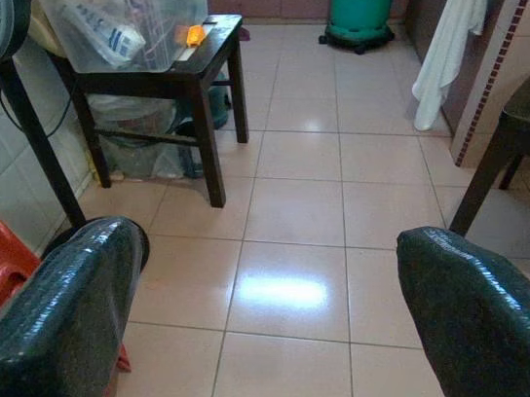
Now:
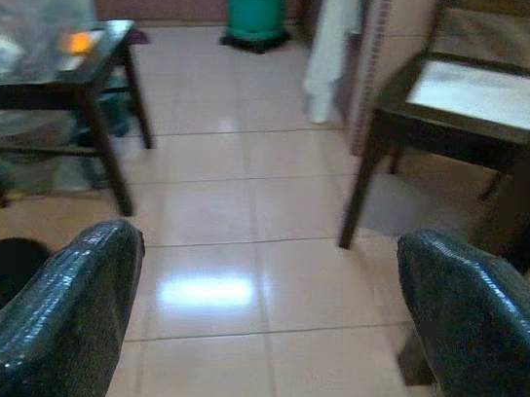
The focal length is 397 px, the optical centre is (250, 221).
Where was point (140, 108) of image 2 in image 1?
[241, 102]
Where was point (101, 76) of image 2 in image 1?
[211, 68]
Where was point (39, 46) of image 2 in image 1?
[159, 37]
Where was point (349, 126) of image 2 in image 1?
[457, 135]
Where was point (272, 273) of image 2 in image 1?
[360, 282]
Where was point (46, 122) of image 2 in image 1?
[153, 110]
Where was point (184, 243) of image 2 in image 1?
[271, 240]
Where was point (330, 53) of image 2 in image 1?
[444, 54]
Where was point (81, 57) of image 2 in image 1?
[194, 49]
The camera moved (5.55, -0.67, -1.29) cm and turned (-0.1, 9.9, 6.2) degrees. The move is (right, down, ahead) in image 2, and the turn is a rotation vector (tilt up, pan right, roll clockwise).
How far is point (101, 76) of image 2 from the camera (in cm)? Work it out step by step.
Same point in image 1: (211, 68)
Lens distortion: small
Corrected for the turn = (211, 68) rotated by (0.1, -9.9, -6.2) degrees = (123, 71)
Parallax in x = 123 - 101 = 22 px
Pixels from centre = 123 - 250 = -127 px
Depth = (focal length * move right - pixels from centre * move ahead) / parallax = (397 * 5.55 - (-127) * (-1.29)) / 22 = (2203.35 - 163.83) / 22 = 2039.52 / 22 = 92.7 cm
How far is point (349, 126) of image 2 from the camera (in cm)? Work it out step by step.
Same point in image 1: (457, 135)
Lens distortion: small
Corrected for the turn = (457, 135) rotated by (0.1, -9.9, -6.2) degrees = (367, 123)
Parallax in x = 367 - 349 = 18 px
Pixels from centre = 367 - 250 = 117 px
Depth = (focal length * move right - pixels from centre * move ahead) / parallax = (397 * 5.55 - 117 * (-1.29)) / 18 = (2203.35 - (-150.93)) / 18 = 2354.28 / 18 = 130.8 cm
